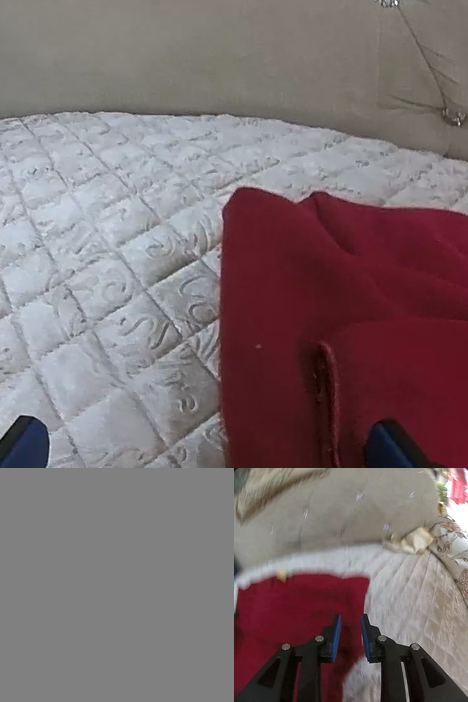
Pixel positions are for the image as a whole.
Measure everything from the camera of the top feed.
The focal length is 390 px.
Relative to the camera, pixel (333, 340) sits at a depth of 5.0 inches.
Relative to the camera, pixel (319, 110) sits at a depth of 12.6 inches.
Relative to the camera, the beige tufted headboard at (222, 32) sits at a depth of 11.8 inches.
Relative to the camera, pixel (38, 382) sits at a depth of 5.7 inches.
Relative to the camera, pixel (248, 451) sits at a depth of 4.1 inches.
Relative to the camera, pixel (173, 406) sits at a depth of 5.6 inches.
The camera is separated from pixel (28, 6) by 11.8 inches.
